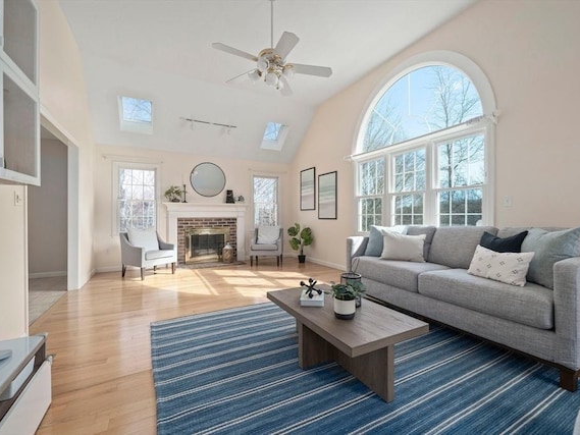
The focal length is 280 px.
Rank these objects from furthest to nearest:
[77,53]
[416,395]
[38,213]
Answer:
[38,213] > [77,53] > [416,395]

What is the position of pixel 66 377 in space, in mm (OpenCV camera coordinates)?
(-1440, 1036, 1830)

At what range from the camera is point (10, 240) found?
2108 millimetres

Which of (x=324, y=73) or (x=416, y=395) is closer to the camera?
(x=416, y=395)

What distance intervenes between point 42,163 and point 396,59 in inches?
233

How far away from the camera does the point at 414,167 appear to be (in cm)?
388

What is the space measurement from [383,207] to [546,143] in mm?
2102

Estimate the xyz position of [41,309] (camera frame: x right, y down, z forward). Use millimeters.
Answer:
(-2730, 1011, 3119)

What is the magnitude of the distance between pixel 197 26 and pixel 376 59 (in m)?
2.48

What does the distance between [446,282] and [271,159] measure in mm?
5062

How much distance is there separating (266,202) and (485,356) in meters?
5.29

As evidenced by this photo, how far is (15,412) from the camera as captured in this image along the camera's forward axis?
1172 mm

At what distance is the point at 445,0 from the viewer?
292 centimetres

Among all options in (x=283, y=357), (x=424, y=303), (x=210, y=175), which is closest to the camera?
(x=283, y=357)

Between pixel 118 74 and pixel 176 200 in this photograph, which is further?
pixel 176 200

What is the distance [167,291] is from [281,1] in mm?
3709

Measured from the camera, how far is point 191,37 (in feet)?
11.6

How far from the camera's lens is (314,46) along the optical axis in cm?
365

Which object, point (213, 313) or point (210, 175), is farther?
point (210, 175)

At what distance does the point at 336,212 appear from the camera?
17.5ft

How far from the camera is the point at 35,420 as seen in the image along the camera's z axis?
1.35 meters

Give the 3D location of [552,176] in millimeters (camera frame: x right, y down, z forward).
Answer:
(2403, -371, 2483)

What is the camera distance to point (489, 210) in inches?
117
